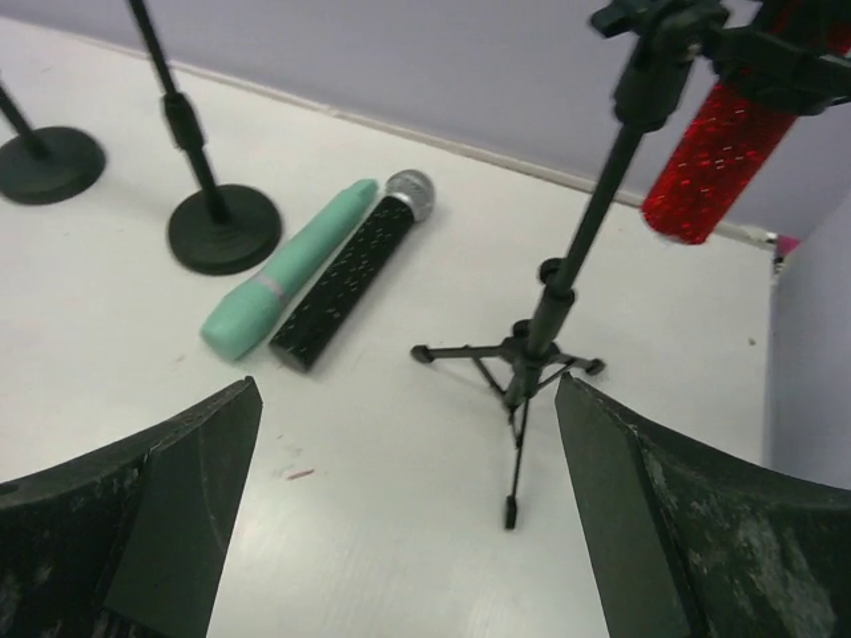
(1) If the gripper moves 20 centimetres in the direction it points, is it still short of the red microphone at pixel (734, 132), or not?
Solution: No
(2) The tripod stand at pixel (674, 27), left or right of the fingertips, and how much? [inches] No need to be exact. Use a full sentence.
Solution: With respect to the gripper tips, the lateral displacement of the tripod stand at pixel (674, 27) is 3 inches to the right.
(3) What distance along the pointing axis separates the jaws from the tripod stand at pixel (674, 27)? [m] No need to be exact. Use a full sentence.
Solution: In the pointing direction, the distance still to close between the jaws and the tripod stand at pixel (674, 27) is 0.09 metres.
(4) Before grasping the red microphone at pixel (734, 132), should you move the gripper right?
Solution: Yes
